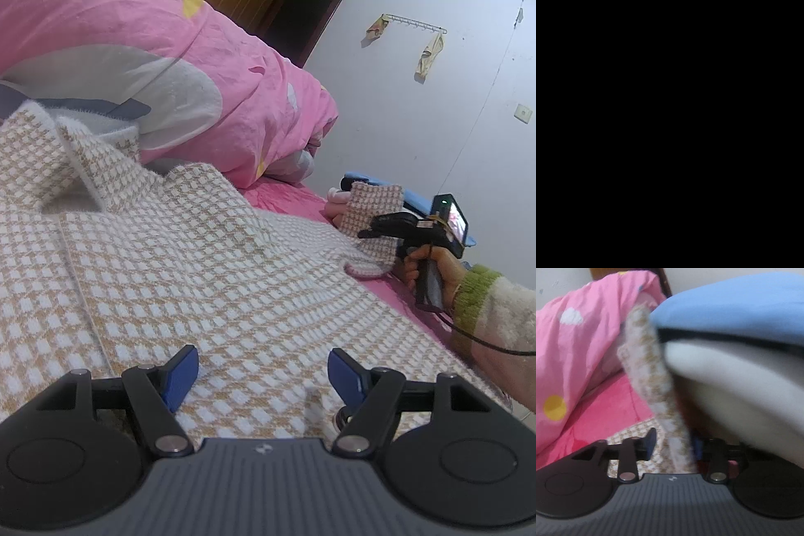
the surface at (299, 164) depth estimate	30 in
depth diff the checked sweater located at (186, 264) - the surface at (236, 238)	-2 in
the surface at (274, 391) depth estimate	6 in
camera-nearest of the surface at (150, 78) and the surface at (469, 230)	the surface at (150, 78)
